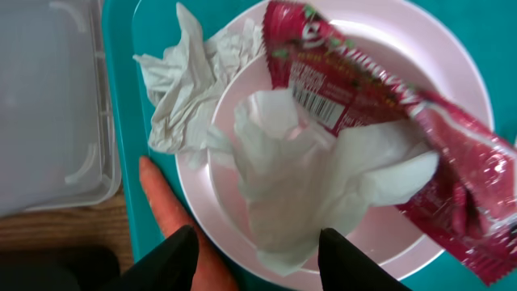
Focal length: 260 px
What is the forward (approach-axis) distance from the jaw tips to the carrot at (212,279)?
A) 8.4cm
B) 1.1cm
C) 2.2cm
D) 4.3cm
D
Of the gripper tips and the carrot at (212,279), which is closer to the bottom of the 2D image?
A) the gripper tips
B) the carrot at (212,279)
B
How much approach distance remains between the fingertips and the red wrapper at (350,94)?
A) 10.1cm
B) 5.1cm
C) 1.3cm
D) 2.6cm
B
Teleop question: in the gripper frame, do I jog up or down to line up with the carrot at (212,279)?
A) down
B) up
A
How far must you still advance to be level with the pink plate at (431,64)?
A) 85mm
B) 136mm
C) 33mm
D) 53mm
A
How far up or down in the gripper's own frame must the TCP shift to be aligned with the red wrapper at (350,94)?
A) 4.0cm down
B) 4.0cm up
B
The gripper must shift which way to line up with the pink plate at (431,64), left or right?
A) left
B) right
B
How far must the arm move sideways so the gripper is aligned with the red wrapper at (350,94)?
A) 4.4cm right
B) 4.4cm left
A
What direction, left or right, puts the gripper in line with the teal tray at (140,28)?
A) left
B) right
A
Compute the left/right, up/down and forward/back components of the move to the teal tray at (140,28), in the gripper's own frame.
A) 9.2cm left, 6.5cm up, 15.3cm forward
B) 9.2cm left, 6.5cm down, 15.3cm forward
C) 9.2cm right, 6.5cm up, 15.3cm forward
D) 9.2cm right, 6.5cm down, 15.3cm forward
A
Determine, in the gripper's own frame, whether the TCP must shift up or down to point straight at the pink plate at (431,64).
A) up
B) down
A
